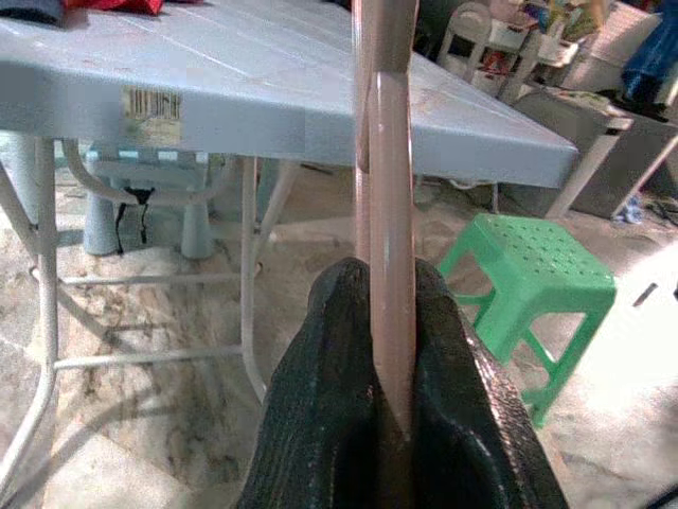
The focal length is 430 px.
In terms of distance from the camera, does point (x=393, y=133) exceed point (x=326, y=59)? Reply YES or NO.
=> NO
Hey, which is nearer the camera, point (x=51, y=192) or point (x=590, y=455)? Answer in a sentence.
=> The closer one is point (x=51, y=192).
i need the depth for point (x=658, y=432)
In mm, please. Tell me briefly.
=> Estimated at 1134 mm.
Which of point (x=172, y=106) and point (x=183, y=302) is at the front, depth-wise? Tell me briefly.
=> Closer: point (x=172, y=106)
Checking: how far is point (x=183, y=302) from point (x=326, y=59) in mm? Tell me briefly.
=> Best guess: 805 mm.
